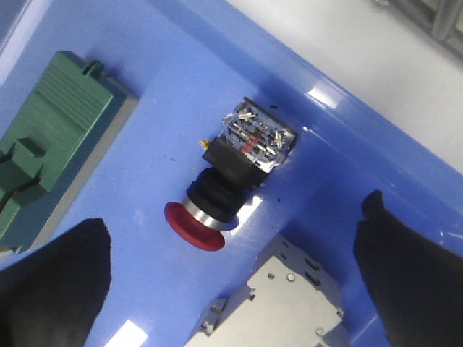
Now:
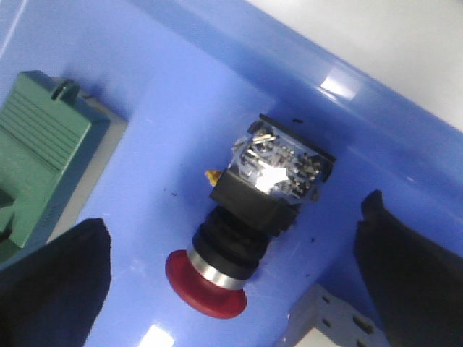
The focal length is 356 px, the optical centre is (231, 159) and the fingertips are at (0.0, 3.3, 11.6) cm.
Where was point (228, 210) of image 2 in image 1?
[215, 169]
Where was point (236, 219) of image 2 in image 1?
[221, 176]
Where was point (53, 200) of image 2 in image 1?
[76, 155]
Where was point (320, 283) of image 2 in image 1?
[281, 234]
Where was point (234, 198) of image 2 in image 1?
[221, 159]
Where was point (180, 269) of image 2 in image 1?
[176, 213]
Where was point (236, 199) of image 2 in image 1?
[222, 160]
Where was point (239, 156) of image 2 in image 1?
[226, 127]
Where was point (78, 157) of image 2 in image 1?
[100, 122]
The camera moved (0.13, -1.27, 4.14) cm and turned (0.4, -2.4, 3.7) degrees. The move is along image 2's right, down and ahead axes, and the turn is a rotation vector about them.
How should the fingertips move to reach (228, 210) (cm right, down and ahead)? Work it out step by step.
In image 1: (215, 169)
Lens distortion: small
With the camera's turn undone = (215, 169) rotated by (-0.4, 2.4, -3.7) degrees = (231, 172)
Disparity in y = 172 − 210 = -38 px
Pixels from centre = 172 − 159 = 13 px
Depth = (focal length × move down − pixels from centre × move ahead) / disparity = (356 × (-1.27) − 13 × 4.14) / (-38) = (-452.12 − 53.82) / (-38) = -505.94 / (-38) = 13.3 cm
Right of the camera = (x − centre x) × depth / focal length = (228 − 231) × 13.3 / 356 = -0.1 cm
Down from the camera = (y − centre y) × depth / focal length = (210 − 159) × 13.3 / 356 = 1.9 cm
Offset = (right, down, depth) − fingertips = (-0.1, 1.9, 13.3) − (0.0, 3.3, 11.6) = (-0.1, -1.4, 1.7) cm
Between the fingers? no
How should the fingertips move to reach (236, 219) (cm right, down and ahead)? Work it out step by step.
In image 1: (221, 176)
Lens distortion: small
With the camera's turn undone = (221, 176) rotated by (-0.4, 2.4, -3.7) degrees = (237, 179)
Disparity in y = 179 − 219 = -40 px
Pixels from centre = 179 − 159 = 20 px
Depth = (focal length × move down − pixels from centre × move ahead) / disparity = (356 × (-1.27) − 20 × 4.14) / (-40) = (-452.12 − 82.8) / (-40) = -534.92 / (-40) = 13.4 cm
Right of the camera = (x − centre x) × depth / focal length = (236 − 231) × 13.4 / 356 = 0.2 cm
Down from the camera = (y − centre y) × depth / focal length = (219 − 159) × 13.4 / 356 = 2.3 cm
Offset = (right, down, depth) − fingertips = (0.2, 2.3, 13.4) − (0.0, 3.3, 11.6) = (0.2, -1.0, 1.8) cm
Between the fingers? no
